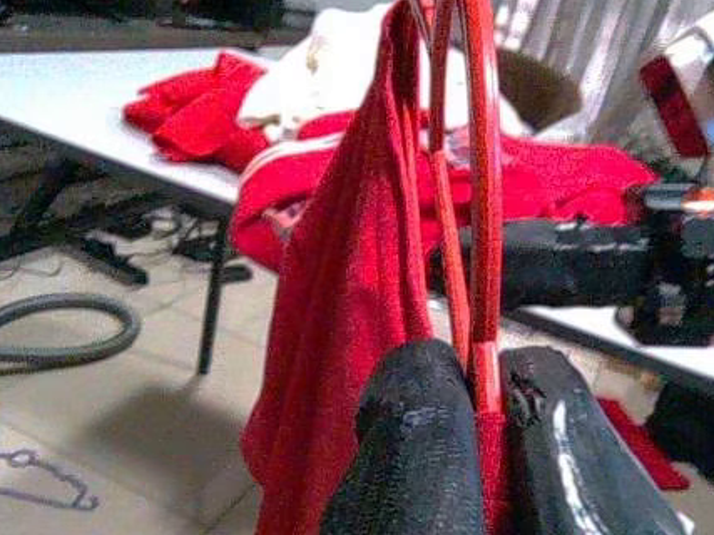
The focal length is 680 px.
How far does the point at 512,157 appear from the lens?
698mm

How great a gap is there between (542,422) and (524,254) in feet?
0.54

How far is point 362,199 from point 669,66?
147 mm

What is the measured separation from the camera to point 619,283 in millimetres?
238

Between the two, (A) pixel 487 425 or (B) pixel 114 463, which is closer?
(A) pixel 487 425

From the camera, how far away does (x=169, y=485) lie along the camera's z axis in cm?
117.2

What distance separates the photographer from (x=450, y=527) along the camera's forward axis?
0.186 feet

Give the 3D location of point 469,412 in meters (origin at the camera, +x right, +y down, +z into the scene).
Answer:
(0.012, 0.016, 0.073)

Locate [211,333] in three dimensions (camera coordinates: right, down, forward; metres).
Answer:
(-0.305, 0.141, 1.454)

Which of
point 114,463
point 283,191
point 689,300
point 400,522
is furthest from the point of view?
point 114,463

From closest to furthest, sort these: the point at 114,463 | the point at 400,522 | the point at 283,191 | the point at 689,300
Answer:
the point at 400,522, the point at 689,300, the point at 283,191, the point at 114,463

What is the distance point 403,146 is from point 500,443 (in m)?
0.10

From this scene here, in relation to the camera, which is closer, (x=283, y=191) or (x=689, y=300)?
(x=689, y=300)

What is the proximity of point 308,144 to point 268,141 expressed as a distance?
0.09 meters

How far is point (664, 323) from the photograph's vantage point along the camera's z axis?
0.24 meters

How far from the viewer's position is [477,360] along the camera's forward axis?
0.266ft

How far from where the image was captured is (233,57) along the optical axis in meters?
0.76

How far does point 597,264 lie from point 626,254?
0.01 m

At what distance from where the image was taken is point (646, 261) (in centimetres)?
23.6

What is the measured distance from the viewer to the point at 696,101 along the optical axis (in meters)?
0.24

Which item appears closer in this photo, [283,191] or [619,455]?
[619,455]

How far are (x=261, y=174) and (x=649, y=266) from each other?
368mm

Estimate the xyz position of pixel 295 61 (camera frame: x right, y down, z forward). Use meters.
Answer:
(-0.067, -0.229, 0.781)
